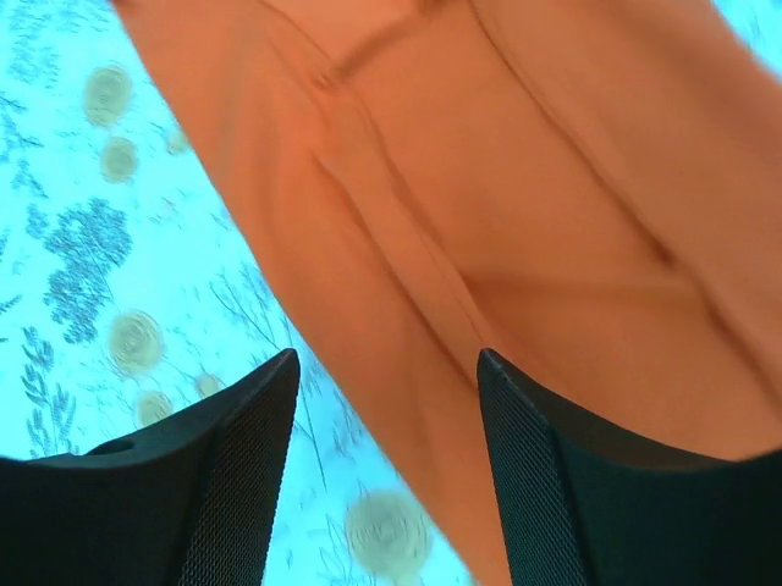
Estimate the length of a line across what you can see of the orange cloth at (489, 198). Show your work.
Real span: about 23.9 cm
Edges: (288, 313), (748, 52)
Span in the image = sqrt((748 - 288)^2 + (313 - 52)^2) = 529 px
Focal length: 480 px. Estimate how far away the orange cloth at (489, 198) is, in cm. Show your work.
Distance = focal length * real span / span in the image = 480 * 23.9 / 529 = 21.7 cm
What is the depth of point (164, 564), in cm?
6.7
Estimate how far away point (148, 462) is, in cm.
6.5
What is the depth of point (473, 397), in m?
0.22
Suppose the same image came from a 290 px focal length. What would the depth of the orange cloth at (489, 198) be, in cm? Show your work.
Distance = focal length * real span / span in the image = 290 * 23.9 / 529 = 13.1 cm
